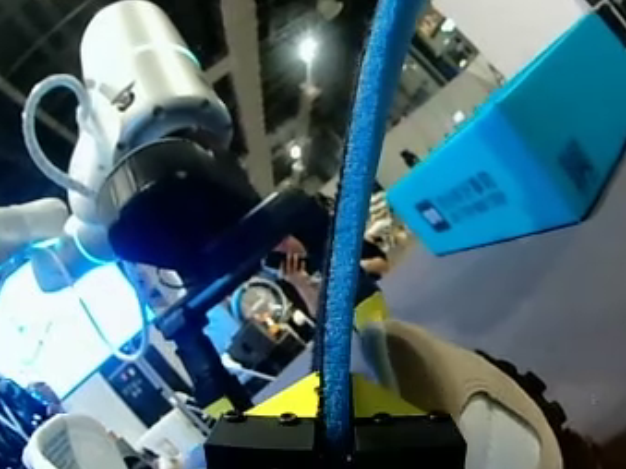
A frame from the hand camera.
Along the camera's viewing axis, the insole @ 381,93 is 7 centimetres out.
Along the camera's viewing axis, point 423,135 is 737 centimetres out.
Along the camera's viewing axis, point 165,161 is 17 centimetres out.
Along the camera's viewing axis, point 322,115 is 777 centimetres out.
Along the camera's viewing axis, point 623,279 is 20 centimetres out.
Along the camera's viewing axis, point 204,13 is 560 centimetres out.
